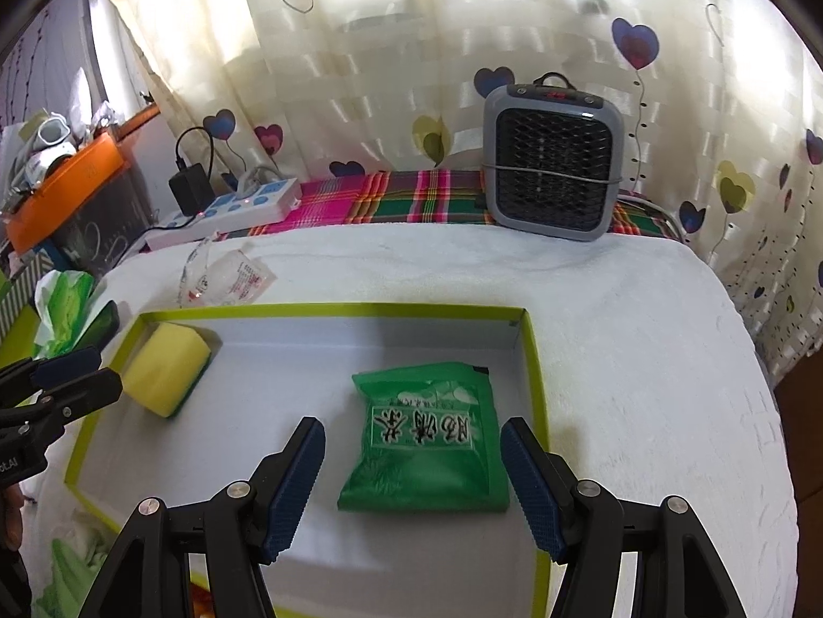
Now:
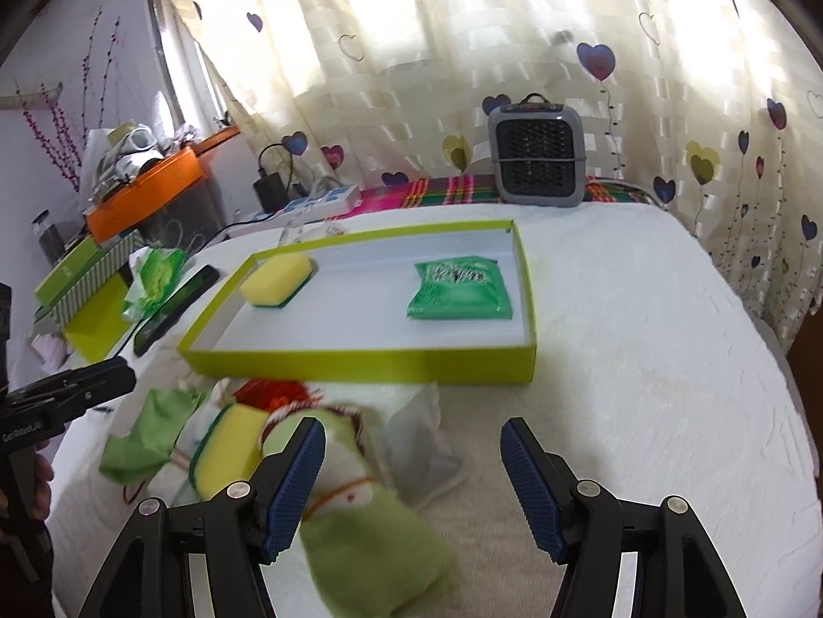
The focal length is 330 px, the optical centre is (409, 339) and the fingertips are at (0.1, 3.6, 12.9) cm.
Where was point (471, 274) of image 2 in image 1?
[447, 427]
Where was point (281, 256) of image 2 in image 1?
[171, 327]
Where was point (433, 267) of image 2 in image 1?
[383, 409]
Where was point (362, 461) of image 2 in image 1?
out of view
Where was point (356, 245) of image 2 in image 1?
[271, 321]
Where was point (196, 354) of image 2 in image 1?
[83, 497]
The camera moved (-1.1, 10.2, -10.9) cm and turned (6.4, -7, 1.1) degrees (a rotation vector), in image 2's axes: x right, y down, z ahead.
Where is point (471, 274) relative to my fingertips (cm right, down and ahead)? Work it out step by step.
Same point in image 1: (447, 427)
Lens distortion: small
Without the rotation = (447, 427) rotated by (-6.4, 7, -1.1) degrees = (493, 469)
Shift in y = 469 - 274 = 195 px
Pixels from centre = 469 - 339 = 130 px
Depth = (focal length × move down - pixels from centre × move ahead) / shift = (330 × 10.2 - 130 × (-10.9)) / 195 = (3366 - (-1417)) / 195 = 4783 / 195 = 24.5 cm
Right of the camera = (x - centre x) × depth / focal length = (471 - 409) × 24.5 / 330 = 4.6 cm
Down from the camera = (y - centre y) × depth / focal length = (274 - 339) × 24.5 / 330 = -4.8 cm
From the fingertips = (right, down, depth) - fingertips = (4.6, -4.8, 24.5) - (0.1, 3.6, 12.9) = (4.5, -8.4, 11.6) cm
Between the fingers? no
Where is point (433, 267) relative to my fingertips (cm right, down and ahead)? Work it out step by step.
Same point in image 1: (383, 409)
Lens distortion: small
Without the rotation = (383, 409) rotated by (-6.4, 7, -1.1) degrees = (425, 449)
Shift in y = 449 - 267 = 182 px
Pixels from centre = 449 - 339 = 110 px
Depth = (focal length × move down - pixels from centre × move ahead) / shift = (330 × 10.2 - 110 × (-10.9)) / 182 = (3366 - (-1199)) / 182 = 4565 / 182 = 25.1 cm
Right of the camera = (x - centre x) × depth / focal length = (433 - 409) × 25.1 / 330 = 1.8 cm
Down from the camera = (y - centre y) × depth / focal length = (267 - 339) × 25.1 / 330 = -5.5 cm
From the fingertips = (right, down, depth) - fingertips = (1.8, -5.5, 25.1) - (0.1, 3.6, 12.9) = (1.7, -9.1, 12.2) cm
Between the fingers? no
